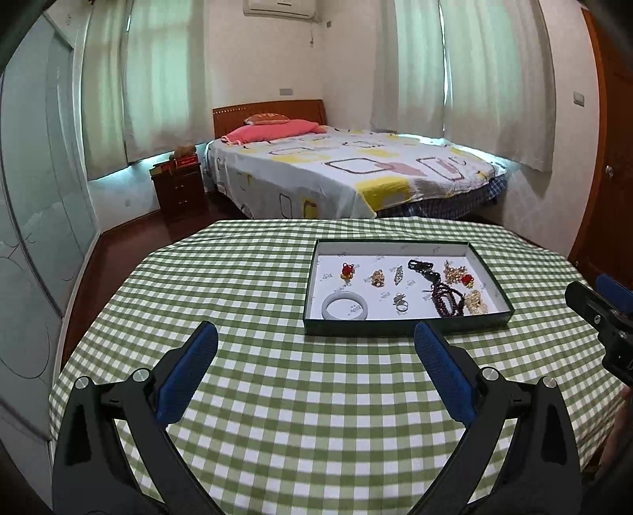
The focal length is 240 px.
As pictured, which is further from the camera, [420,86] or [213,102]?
[213,102]

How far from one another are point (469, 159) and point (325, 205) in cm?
115.1

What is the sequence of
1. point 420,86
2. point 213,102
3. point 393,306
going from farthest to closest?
point 213,102 → point 420,86 → point 393,306

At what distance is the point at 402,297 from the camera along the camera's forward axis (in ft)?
1.204

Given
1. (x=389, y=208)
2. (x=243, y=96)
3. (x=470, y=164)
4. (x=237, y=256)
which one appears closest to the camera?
(x=237, y=256)

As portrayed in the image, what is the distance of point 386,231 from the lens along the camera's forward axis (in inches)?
23.78

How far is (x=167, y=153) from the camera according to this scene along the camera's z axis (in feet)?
6.170

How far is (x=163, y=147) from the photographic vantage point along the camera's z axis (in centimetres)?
181.6

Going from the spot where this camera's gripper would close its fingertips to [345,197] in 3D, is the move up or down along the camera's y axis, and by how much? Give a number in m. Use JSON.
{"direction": "up", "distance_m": 0.203}

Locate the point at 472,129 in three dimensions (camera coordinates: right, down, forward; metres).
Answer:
(1.119, -0.903, 1.317)

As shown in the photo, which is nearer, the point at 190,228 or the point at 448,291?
the point at 448,291

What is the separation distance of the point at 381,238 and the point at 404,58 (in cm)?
193.7

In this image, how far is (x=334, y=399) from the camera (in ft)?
0.806

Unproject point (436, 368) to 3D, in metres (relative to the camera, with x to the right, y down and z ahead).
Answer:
(0.049, 0.046, 0.084)

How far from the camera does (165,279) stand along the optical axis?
446 mm

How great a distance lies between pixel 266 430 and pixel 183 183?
2.133 metres

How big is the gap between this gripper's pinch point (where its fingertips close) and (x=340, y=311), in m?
0.242

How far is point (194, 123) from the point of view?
1870 millimetres

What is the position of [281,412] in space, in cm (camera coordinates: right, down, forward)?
(-4.0, 17.7, 23.3)

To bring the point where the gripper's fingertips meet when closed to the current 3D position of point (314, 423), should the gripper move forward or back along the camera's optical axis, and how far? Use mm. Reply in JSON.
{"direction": "forward", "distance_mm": 91}

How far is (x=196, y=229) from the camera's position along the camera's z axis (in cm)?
180.0

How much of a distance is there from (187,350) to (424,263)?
440 millimetres

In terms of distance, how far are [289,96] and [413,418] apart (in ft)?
9.870

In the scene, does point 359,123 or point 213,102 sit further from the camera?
point 359,123

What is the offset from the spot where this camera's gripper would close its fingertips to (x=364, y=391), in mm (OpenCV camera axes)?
(56, 125, 122)

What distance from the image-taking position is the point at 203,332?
0.096 meters

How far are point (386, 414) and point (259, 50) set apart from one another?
3030 mm
